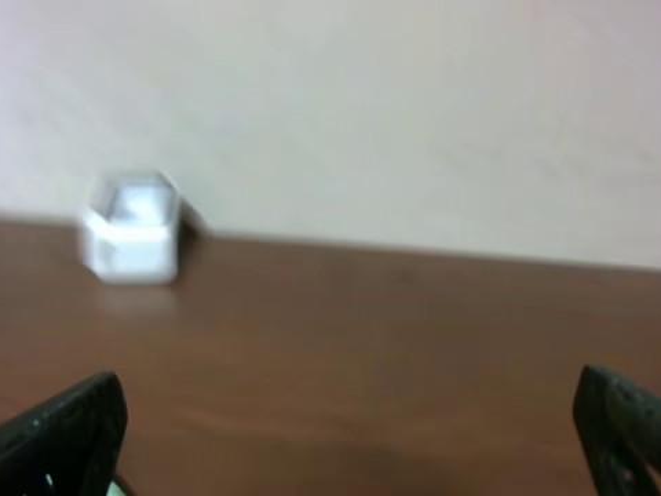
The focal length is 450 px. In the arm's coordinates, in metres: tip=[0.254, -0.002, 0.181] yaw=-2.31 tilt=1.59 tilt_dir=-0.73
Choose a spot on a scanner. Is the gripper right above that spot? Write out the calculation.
Scanner: pixel (132, 228)
Spot straight below the gripper: below the picture
Offset right in the picture ≈ -0.218 m
Offset up in the picture ≈ 0.360 m
Picture right, in the arm's axes = (cos(yaw), sin(yaw)) = (cos(-2.31), sin(-2.31)) = (-0.674, -0.739)
Picture up, in the arm's axes = (-sin(yaw), cos(yaw)) = (0.739, -0.674)
Move = offset right · picture right + offset up · picture up = -0.218 · (-0.674, -0.739) + 0.360 · (0.739, -0.674) = (0.413, -0.082) m
Target = tip + move = (0.254, -0.002) + (0.413, -0.082) = (0.667, -0.084) m
Length of the move = √(0.413² + (-0.082)²) = 0.421 m
Lined up (within 0.02 m)? 0.421 ≥ 0.02, so no
